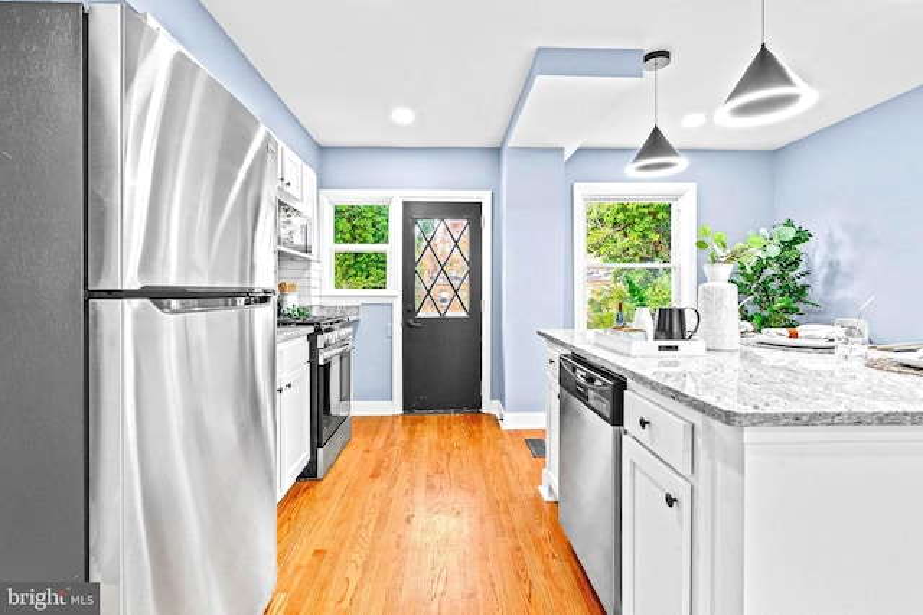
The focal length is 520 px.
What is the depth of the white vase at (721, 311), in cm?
204.1
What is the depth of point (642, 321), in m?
1.927
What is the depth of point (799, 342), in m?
2.086
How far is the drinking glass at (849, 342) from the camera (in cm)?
173.5
